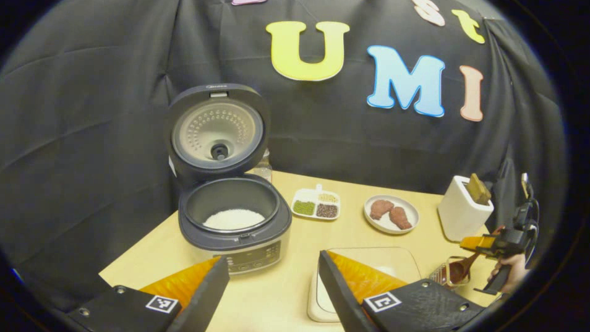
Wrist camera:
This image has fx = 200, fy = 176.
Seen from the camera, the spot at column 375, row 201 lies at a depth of 656 mm.
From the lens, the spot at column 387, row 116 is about 719 mm away.
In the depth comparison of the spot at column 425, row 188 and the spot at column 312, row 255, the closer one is the spot at column 312, row 255.
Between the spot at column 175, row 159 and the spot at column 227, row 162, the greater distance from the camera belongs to the spot at column 227, row 162.
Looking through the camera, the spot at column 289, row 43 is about 665 mm away.
